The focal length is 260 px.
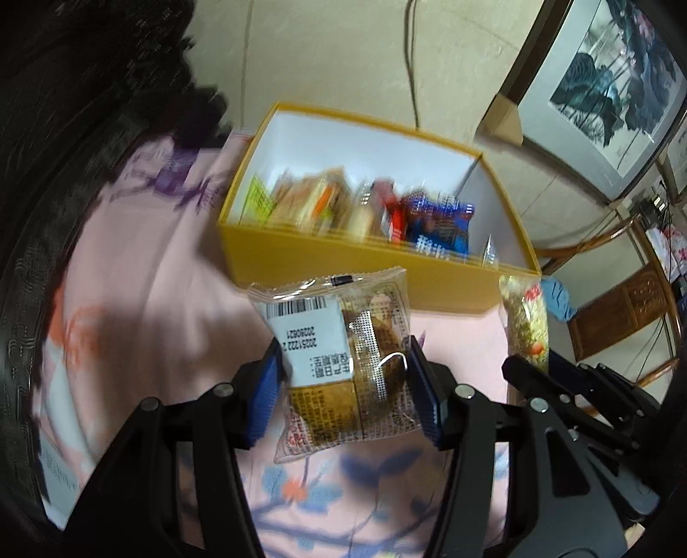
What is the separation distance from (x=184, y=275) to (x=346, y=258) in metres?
0.195

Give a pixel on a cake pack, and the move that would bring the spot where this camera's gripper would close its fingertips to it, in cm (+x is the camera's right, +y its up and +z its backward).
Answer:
(339, 365), offset (-0.1, -0.2, 3.0)

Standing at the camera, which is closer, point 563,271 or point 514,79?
point 514,79

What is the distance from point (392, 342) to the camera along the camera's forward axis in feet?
0.350

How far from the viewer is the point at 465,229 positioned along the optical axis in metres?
0.282

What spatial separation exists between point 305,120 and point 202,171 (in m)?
0.184

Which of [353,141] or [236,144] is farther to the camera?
[236,144]

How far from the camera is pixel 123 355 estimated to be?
0.201 meters

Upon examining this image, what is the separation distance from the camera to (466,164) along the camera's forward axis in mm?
366

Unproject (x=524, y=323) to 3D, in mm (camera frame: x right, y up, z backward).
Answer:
(108, -30, -129)

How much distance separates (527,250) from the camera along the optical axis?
25.5 cm

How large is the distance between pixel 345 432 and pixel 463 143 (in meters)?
0.587

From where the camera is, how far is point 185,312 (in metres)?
0.248

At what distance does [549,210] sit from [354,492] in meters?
0.892

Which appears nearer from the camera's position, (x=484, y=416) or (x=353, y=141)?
(x=484, y=416)

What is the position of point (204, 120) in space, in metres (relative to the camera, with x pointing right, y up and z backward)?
(-0.232, 0.256, -0.342)

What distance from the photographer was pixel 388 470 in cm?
20.9

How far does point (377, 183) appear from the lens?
0.364 meters
